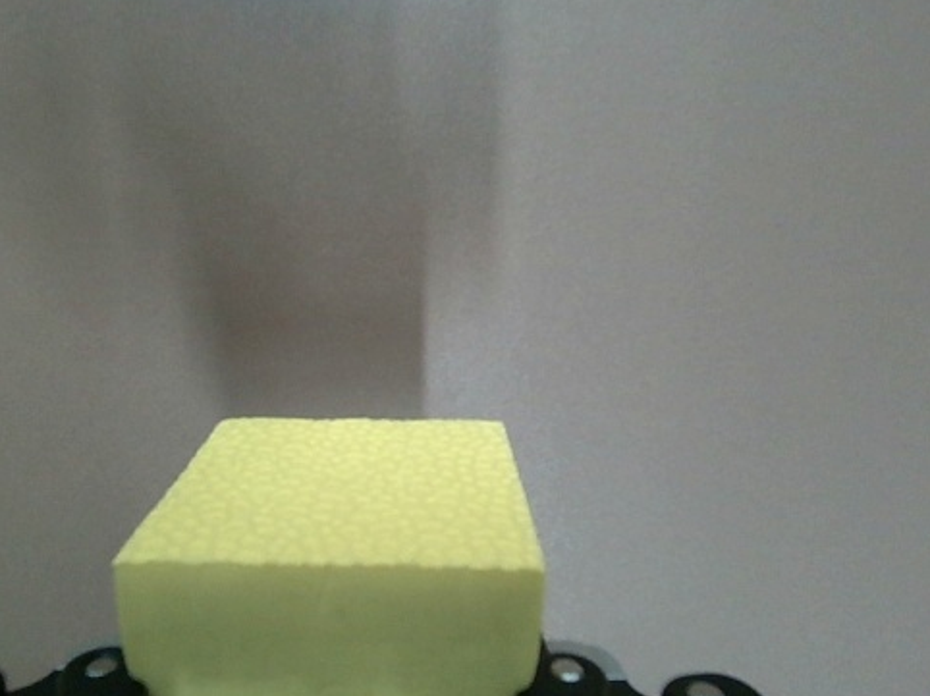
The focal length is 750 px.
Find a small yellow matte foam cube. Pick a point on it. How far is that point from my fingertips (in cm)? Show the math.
Where the fingertips would meet: at (356, 624), depth ≈ 16.4 cm
Small yellow matte foam cube: at (330, 585), depth ≈ 10.0 cm
Ahead = object depth − fingertip depth = 10.0 − 16.4 = -6.4 cm
Right of the fingertips ≈ 0.1 cm
Down from the fingertips ≈ -3.0 cm
Total distance = √(ahead² + right² + down²) = √((-6.4)² + 0.1² + (-3.0)²) = 7.1 cm
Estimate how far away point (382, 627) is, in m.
0.101
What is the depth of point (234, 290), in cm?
22.3
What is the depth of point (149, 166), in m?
0.213
